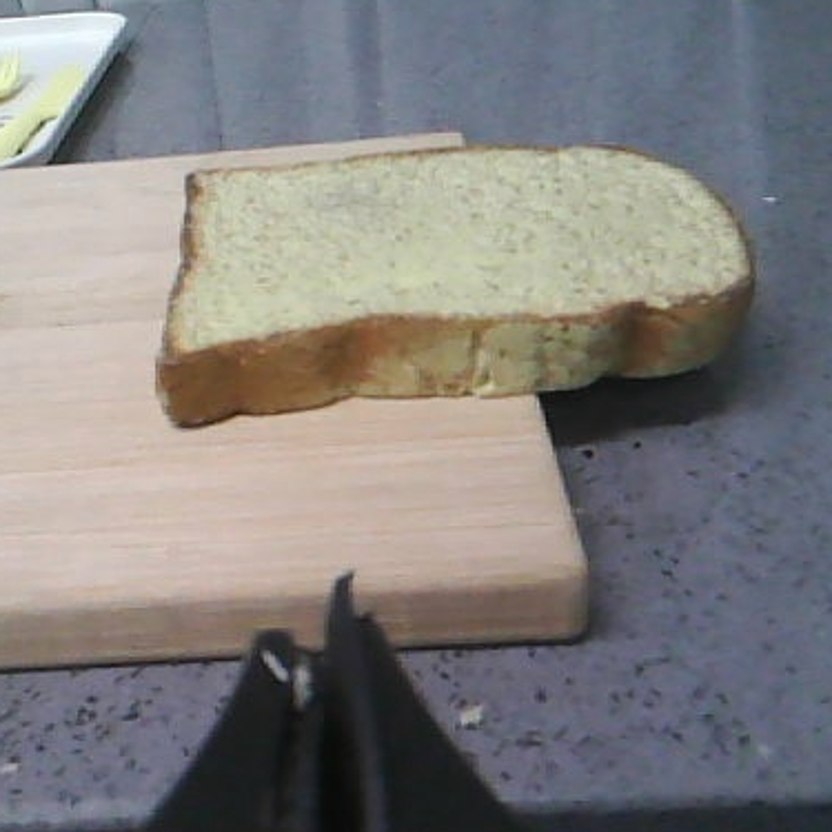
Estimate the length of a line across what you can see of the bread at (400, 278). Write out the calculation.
Real size ≈ 14.0 cm
Edges: (172, 300), (746, 246)
Size in the image = √((746 - 172)² + (300 - 246)²) = 577 px
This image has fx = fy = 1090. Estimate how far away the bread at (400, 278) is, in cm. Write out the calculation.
Depth = focal length · real size / size in the image = 1090 · 14.0 / 577 = 26.4 cm
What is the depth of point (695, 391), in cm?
27.1
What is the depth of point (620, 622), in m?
0.20
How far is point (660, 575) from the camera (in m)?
0.21
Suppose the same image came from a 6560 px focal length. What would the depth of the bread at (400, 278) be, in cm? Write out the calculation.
Depth = focal length · real size / size in the image = 6560 · 14.0 / 577 = 159.2 cm
